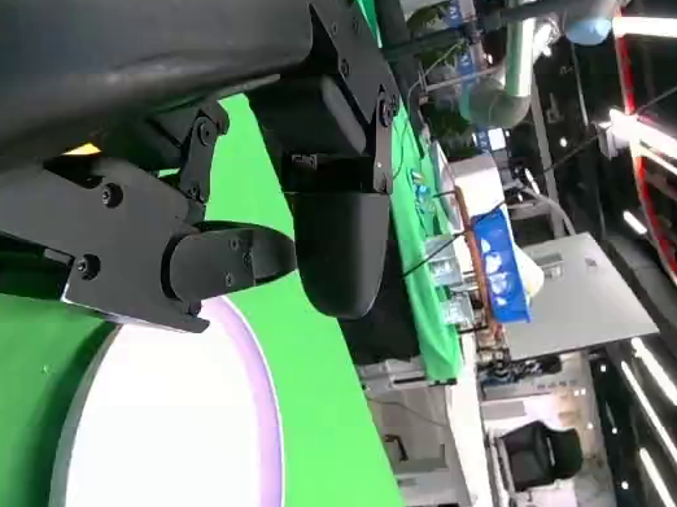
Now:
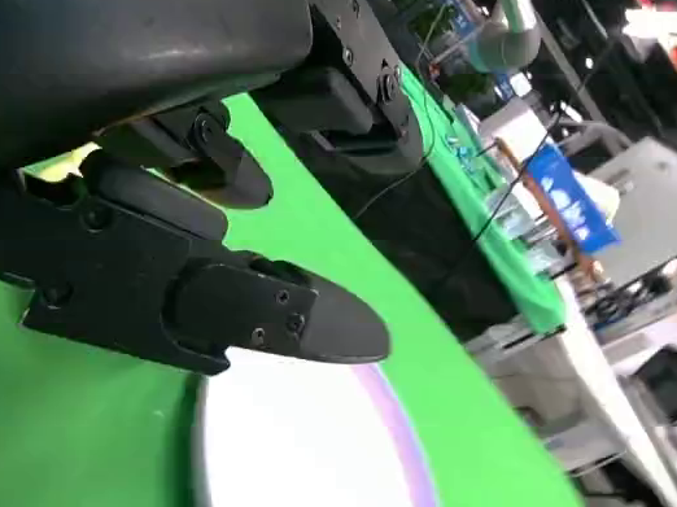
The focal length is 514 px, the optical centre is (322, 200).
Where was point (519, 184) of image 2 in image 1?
[461, 238]
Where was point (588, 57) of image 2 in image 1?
[563, 138]
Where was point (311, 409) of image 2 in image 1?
[196, 400]
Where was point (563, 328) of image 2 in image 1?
[454, 382]
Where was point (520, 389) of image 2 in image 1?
[396, 418]
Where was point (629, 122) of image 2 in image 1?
[578, 209]
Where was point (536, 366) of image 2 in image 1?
[417, 404]
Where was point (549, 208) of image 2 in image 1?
[479, 268]
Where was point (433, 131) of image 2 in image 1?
[402, 161]
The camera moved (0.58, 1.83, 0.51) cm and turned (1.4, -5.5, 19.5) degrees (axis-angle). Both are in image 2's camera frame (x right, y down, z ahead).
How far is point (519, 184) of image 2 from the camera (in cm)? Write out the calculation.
Match in image 1: (461, 238)
Lens distortion: small
Corrected for the turn = (461, 238) rotated by (-1.4, 5.5, -19.5) degrees = (522, 193)
Shift in y = 193 - 184 = 9 px, too small to triangulate
Estimated depth ≈ 104.6 cm
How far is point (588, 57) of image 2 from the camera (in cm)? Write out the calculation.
Match in image 1: (563, 138)
Lens distortion: small
Corrected for the turn = (563, 138) rotated by (-1.4, 5.5, -19.5) degrees = (589, 59)
Shift in y = 59 - 57 = 2 px, too small to triangulate
Estimated depth ≈ 554.1 cm
